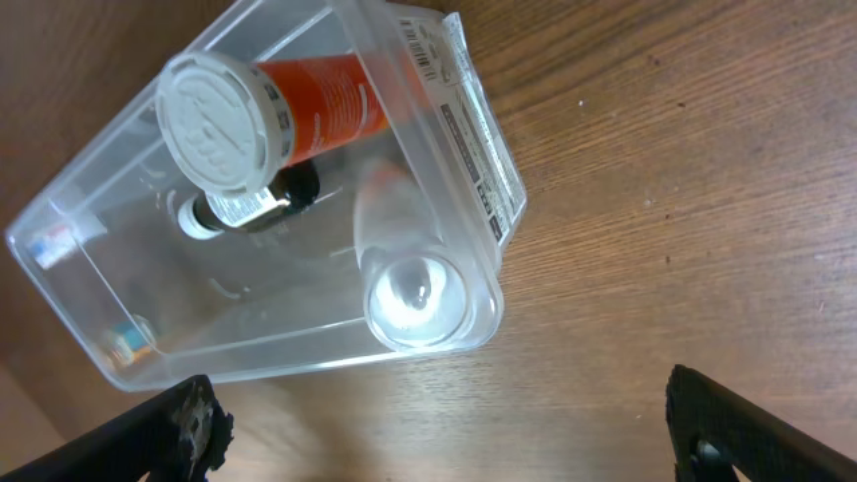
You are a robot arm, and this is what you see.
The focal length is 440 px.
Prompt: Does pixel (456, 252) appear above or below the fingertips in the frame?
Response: Above.

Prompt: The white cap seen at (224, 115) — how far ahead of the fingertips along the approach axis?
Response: 3cm.

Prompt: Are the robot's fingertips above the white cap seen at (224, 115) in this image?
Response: No.

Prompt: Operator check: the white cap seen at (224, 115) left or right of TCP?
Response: Left.

